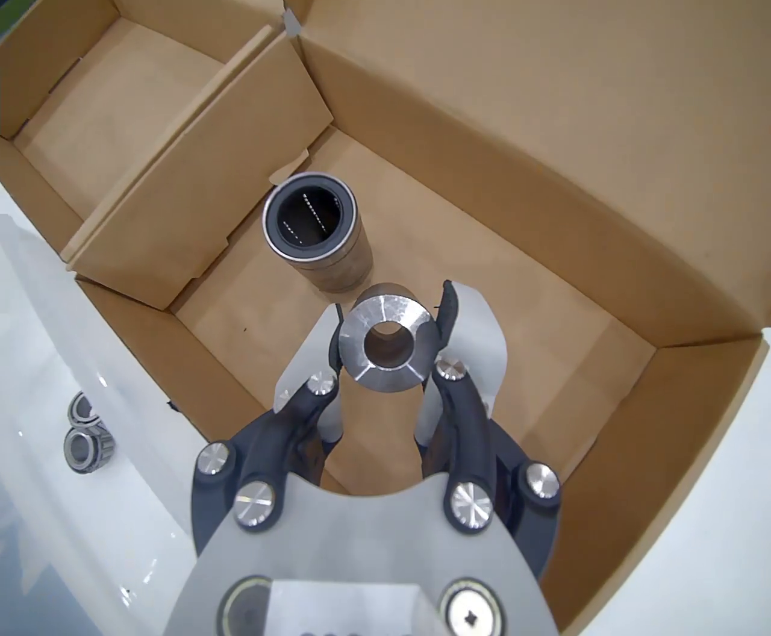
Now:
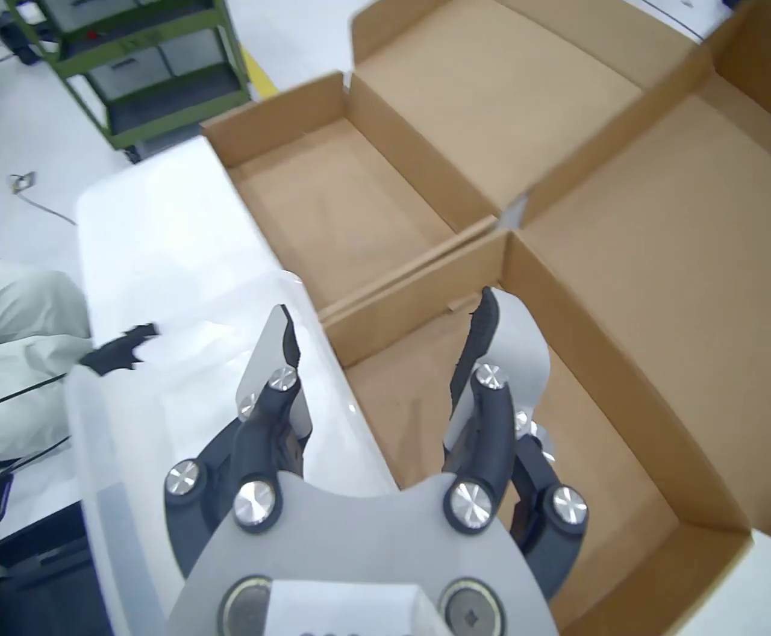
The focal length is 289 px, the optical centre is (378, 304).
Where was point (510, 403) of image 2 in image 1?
on the gripper
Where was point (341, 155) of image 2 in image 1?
[122, 60]
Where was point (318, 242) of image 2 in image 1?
[113, 173]
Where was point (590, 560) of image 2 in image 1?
[538, 435]
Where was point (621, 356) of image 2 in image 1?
[483, 136]
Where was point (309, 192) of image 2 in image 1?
[94, 120]
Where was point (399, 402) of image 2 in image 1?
[248, 324]
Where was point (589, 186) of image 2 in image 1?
out of view
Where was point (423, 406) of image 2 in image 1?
[278, 319]
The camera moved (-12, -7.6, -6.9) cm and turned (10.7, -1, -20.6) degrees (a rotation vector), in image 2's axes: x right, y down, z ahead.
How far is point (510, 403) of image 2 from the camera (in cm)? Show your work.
Match in image 1: it moves with the camera, so can't triangulate
Estimated depth ≈ 7.7 cm
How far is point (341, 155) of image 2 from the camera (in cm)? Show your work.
Match in image 1: (122, 60)
Lens distortion: too large to triangulate
Estimated depth ≈ 40.8 cm
